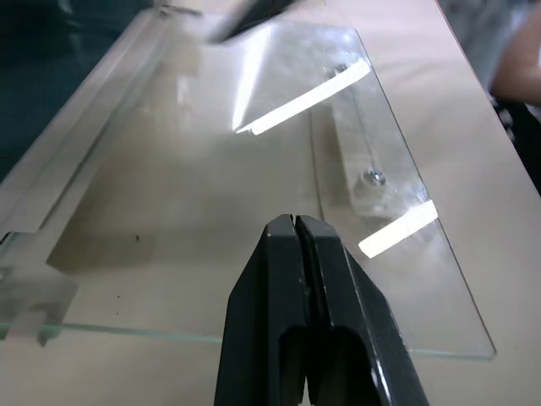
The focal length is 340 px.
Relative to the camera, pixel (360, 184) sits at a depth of 7.4 inches.
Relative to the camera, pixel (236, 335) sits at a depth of 2.4 inches.
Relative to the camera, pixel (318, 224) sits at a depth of 3.3 inches.
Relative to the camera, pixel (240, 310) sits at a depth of 2.5 inches.
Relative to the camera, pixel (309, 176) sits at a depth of 7.5 inches.
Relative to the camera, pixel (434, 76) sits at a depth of 12.0 inches.
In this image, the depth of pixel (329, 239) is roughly 3.0 inches.
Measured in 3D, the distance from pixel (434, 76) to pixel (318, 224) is 11.3 inches.
